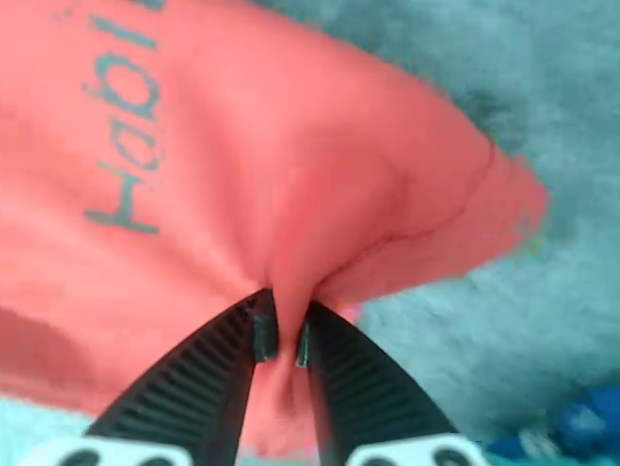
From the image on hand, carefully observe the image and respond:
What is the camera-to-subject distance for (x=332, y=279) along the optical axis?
123mm

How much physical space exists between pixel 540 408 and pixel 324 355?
0.332 ft

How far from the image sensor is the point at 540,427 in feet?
0.506

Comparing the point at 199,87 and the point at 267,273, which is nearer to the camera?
the point at 199,87

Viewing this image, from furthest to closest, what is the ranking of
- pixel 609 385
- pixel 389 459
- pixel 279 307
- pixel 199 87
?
pixel 609 385 > pixel 279 307 > pixel 199 87 > pixel 389 459

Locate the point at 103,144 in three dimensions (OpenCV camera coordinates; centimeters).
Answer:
(-5.1, -2.2, 11.2)

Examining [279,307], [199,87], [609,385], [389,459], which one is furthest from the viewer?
[609,385]

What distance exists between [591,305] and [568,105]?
6.3 cm

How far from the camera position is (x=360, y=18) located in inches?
3.42

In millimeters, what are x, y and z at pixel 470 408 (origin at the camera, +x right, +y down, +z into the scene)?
(58, 64, 164)

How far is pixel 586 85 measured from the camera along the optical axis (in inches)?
3.53

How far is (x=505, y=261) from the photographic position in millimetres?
120

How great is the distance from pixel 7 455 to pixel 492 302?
24.9 cm

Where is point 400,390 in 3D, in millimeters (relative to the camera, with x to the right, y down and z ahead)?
(18, 32, 92)

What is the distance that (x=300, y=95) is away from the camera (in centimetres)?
9.8

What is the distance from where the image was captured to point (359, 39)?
90mm

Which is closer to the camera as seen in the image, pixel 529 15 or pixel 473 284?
pixel 529 15

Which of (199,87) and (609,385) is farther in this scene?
(609,385)

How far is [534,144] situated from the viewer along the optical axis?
9.9 cm

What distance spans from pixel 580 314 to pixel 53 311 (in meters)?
0.164

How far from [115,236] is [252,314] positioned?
4.6 cm

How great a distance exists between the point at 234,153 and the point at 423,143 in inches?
1.72

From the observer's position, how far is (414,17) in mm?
85
